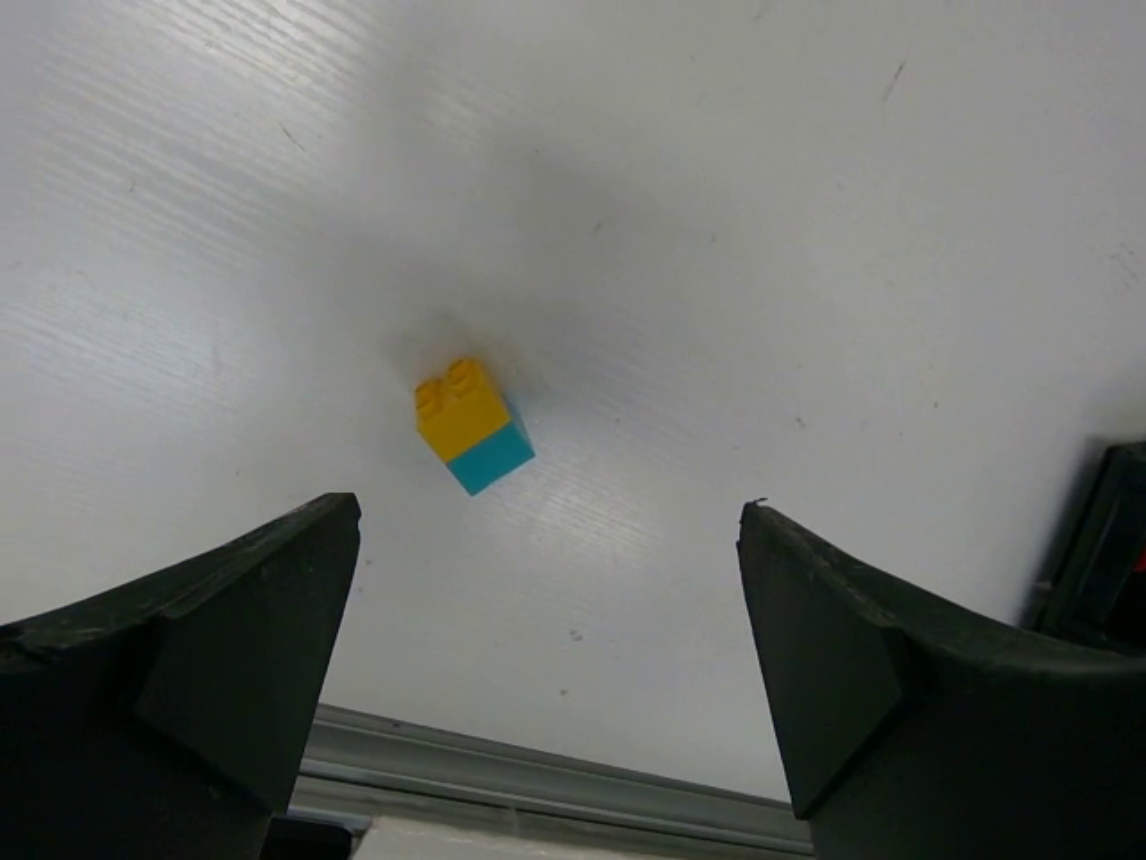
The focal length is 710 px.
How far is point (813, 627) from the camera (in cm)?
10.3
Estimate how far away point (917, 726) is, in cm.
7.3
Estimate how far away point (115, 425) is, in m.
0.273
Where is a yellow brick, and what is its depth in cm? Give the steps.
Position in the image: (459, 407)
Opposite edges: (419, 432), (493, 385)
Size in the image = √((493 − 419)² + (432 − 385)²) = 88 px
Real size ≈ 3.4 cm
Distance from the camera = focal length × real size ÷ size in the image = 710 × 3.4 ÷ 88 = 27.4 cm
